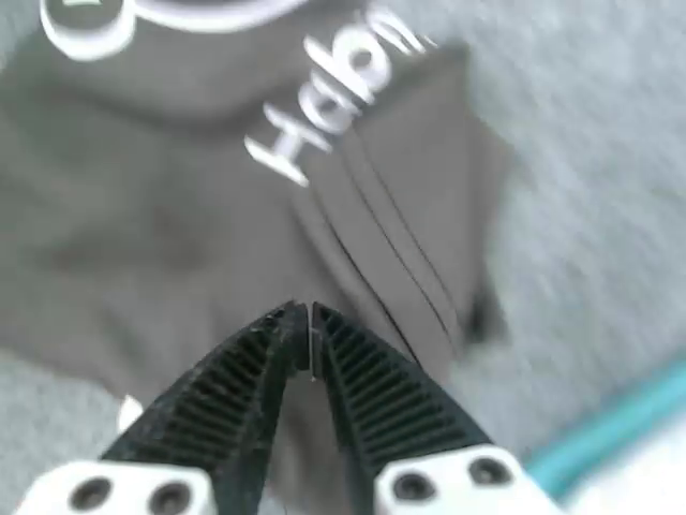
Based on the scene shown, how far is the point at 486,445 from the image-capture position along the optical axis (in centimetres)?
8.3

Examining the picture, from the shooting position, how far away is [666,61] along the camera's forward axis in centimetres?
16.3

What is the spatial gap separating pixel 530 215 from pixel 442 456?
120 millimetres

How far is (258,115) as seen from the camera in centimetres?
15.7

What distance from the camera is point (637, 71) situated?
163 millimetres

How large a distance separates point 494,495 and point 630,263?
14.7 centimetres

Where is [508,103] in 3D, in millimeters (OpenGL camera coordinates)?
(57, 50, -164)

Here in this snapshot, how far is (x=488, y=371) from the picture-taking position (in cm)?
19.5

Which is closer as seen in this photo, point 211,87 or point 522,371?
point 211,87

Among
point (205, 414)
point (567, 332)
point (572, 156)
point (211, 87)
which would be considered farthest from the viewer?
point (567, 332)

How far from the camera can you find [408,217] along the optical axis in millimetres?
163

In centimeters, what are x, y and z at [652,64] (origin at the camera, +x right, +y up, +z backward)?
(10.5, 6.3, -16.3)

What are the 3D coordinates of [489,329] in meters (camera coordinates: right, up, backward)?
(0.059, -0.030, -0.190)

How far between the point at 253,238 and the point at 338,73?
0.060 m

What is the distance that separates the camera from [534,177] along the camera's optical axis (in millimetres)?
172

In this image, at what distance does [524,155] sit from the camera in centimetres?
16.9

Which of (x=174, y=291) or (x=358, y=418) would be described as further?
(x=174, y=291)

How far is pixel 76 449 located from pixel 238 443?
147mm

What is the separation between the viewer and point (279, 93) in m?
0.155

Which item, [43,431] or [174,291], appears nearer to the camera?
[174,291]

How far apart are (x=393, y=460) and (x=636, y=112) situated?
151mm

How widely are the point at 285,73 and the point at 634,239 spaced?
0.139 meters

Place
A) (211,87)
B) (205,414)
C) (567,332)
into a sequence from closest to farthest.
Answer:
(205,414), (211,87), (567,332)
